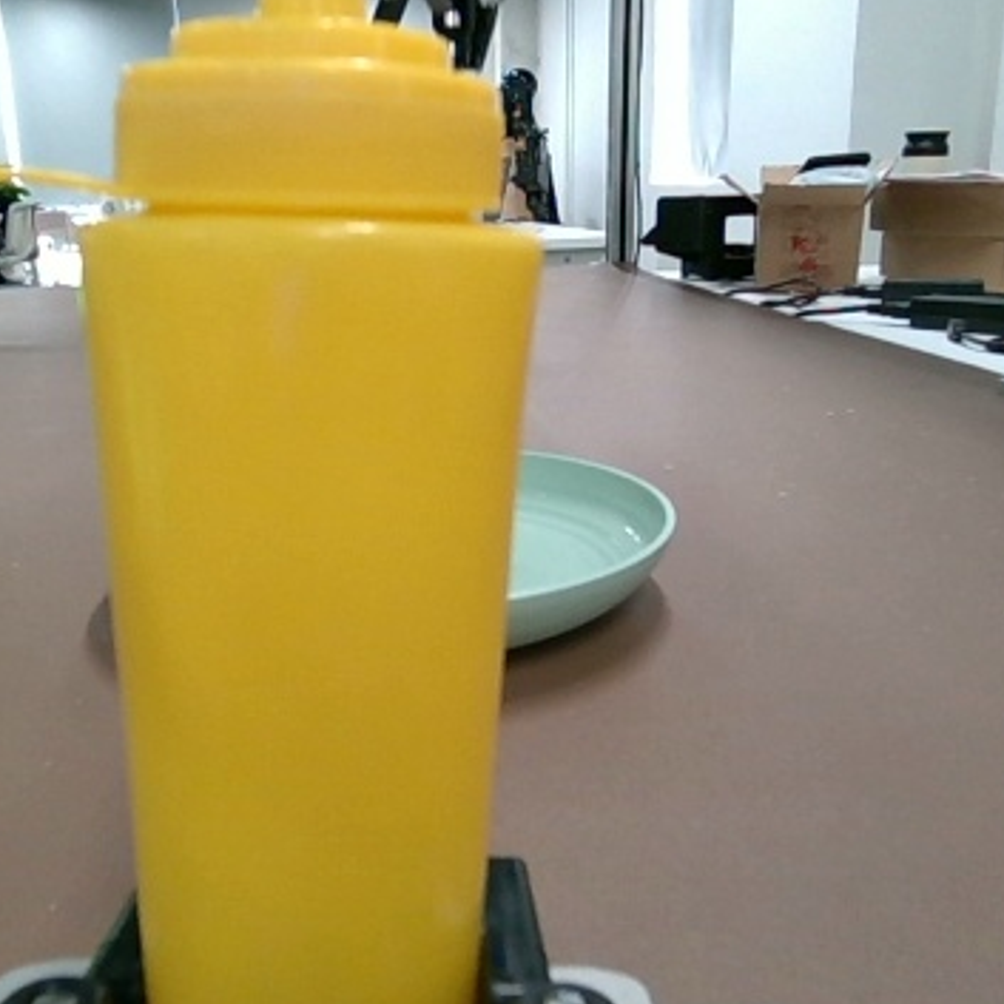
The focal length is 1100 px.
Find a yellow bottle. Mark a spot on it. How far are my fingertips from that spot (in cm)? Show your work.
Where the fingertips would meet: pixel (343, 917), depth ~ 16.4 cm
Yellow bottle: pixel (311, 311), depth ~ 8.0 cm
Forward = object depth - fingertip depth = 8.0 - 16.4 = -8.4 cm
Right of the fingertips ~ 0.3 cm
Down from the fingertips ~ -7.5 cm
Straight-line distance = sqrt(forward**2 + right**2 + down**2) = sqrt((-8.4)**2 + 0.3**2 + (-7.5)**2) = 11.3 cm
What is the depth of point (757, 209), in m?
1.665
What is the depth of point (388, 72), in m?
0.078
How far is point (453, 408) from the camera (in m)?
0.087
